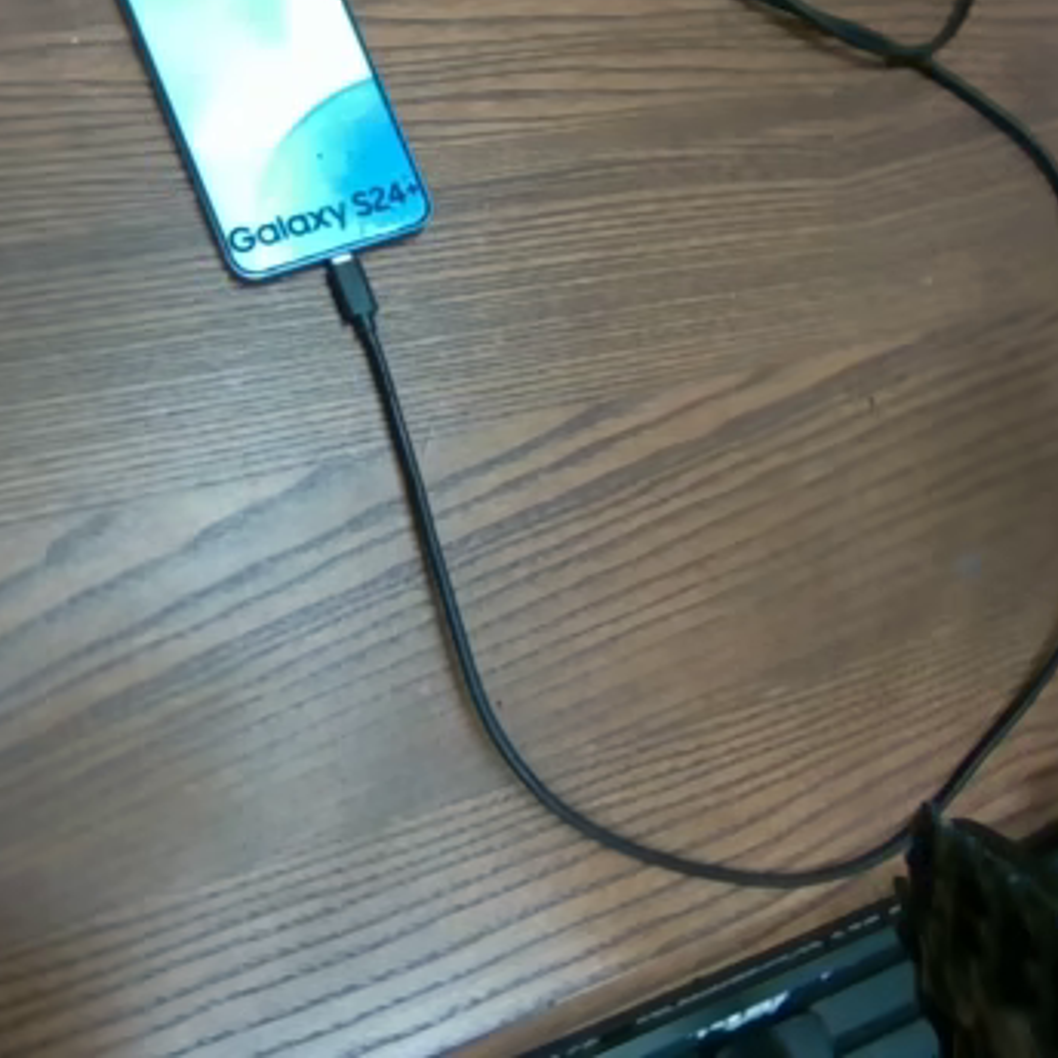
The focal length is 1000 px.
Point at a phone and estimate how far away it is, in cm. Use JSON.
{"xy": [278, 109], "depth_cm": 34.0}
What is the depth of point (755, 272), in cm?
39.4
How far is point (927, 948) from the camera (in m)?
0.092
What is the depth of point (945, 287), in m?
0.420
